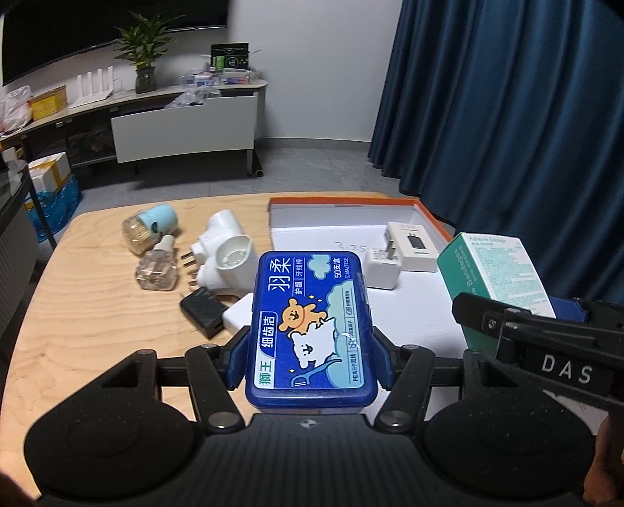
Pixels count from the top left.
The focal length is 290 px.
For the point at column 414, row 259 and the point at column 222, row 194, whose distance to the camera is larger?
point at column 222, row 194
For the point at column 434, row 323 and the point at column 468, row 176, whose distance to the camera is larger?
point at column 468, row 176
For the point at column 320, row 140 and the point at column 119, row 276, whose distance to the camera is larger?
point at column 320, row 140
How far is the point at column 221, row 46 from me, looking through this camera (cm)? Leave out the unit.
106.0
What distance separates the point at column 414, row 259 from the point at column 222, row 194 (cm)? Leave out the unit.
103.6
Measure the point at column 119, row 276 to the point at column 468, row 176, straight line. I need it in cm. Leave out the unit.
124.3
